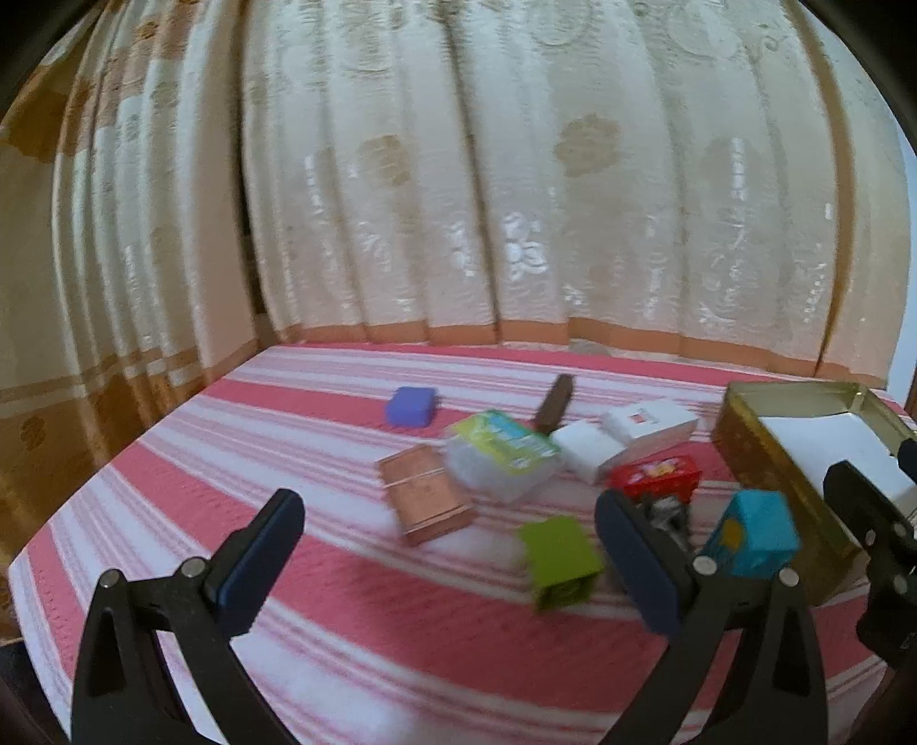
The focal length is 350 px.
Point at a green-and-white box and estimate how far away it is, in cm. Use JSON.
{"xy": [505, 455], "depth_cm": 22.0}
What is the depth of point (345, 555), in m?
0.19
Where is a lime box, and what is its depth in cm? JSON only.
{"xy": [559, 559], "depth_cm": 14.3}
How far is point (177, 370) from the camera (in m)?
0.54
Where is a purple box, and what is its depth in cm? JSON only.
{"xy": [411, 406], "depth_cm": 30.2}
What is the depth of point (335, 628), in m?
0.14
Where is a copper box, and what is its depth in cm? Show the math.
Pixel: (427, 492)
Edges: (391, 507), (455, 479)
Span in pixels = sqrt((455 - 391)**2 + (507 - 479)**2) = 70 px
Actual span ~ 4.4 cm
Distance = focal length * actual span / span in pixels = 350 * 4.4 / 70 = 22.0 cm
